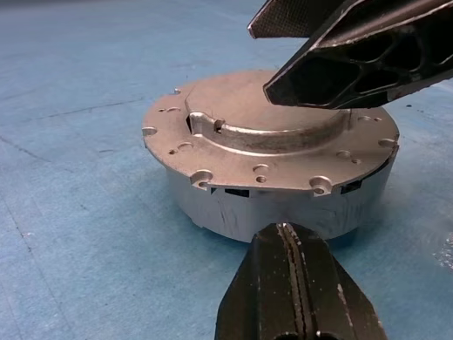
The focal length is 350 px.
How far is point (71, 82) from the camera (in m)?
0.248
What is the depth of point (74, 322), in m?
0.106
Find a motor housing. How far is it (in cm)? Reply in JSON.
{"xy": [280, 208], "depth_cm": 10.8}
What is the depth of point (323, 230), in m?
0.117
